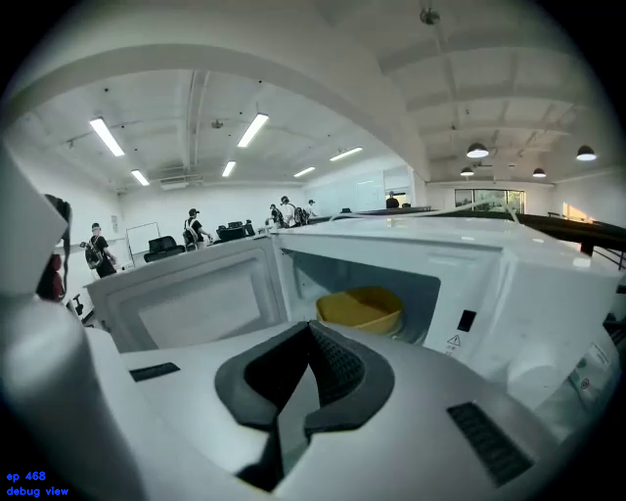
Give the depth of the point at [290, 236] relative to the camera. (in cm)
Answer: 27.9
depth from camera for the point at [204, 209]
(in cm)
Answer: 477.9
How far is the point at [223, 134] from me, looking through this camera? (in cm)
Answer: 307.1
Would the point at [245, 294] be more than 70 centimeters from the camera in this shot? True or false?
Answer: false
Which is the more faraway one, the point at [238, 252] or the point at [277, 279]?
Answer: point at [277, 279]
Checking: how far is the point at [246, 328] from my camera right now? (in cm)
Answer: 29.0
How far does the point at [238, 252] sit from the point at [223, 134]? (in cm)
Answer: 472.2
